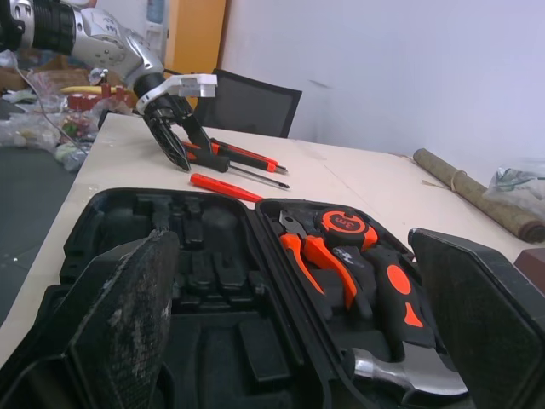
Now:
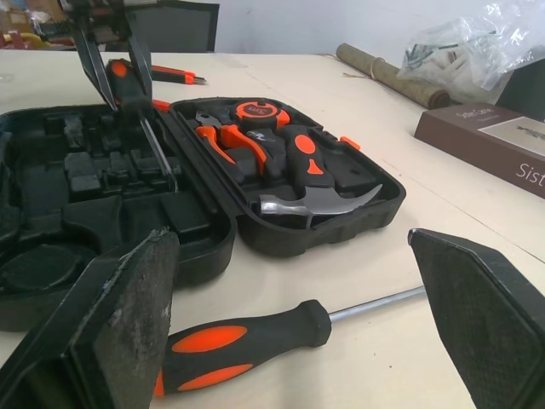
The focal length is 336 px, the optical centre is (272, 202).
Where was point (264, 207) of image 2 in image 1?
[357, 365]
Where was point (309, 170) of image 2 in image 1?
[406, 319]
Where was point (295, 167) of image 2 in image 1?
[389, 309]
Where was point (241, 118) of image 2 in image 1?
[327, 229]
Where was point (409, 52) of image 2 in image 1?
[499, 174]
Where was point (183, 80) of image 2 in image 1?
[265, 167]
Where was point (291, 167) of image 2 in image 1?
[383, 307]
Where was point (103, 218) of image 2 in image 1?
[179, 349]
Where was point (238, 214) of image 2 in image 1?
[331, 377]
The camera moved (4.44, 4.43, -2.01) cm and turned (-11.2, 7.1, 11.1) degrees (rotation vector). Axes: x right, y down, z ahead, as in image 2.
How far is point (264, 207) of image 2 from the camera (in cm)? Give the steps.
In image 1: (357, 365)
Lens distortion: small
Without the rotation = (357, 365) rotated by (11.2, -7.1, -11.1) degrees = (331, 274)
Parallax in x = 331 − 264 = 67 px
Pixels from centre = 331 − 272 = 59 px
Depth = (focal length × move right − pixels from centre × move ahead) / parallax = (336 × 4.44 − 59 × (-2.01)) / 67 = (1491.84 − (-118.59)) / 67 = 1610.43 / 67 = 24.0 cm
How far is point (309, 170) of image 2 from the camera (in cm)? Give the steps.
In image 1: (406, 319)
Lens distortion: small
Without the rotation = (406, 319) rotated by (11.2, -7.1, -11.1) degrees = (368, 225)
Parallax in x = 368 − 309 = 59 px
Pixels from centre = 368 − 272 = 96 px
Depth = (focal length × move right − pixels from centre × move ahead) / parallax = (336 × 4.44 − 96 × (-2.01)) / 59 = (1491.84 − (-192.96)) / 59 = 1684.8 / 59 = 28.6 cm
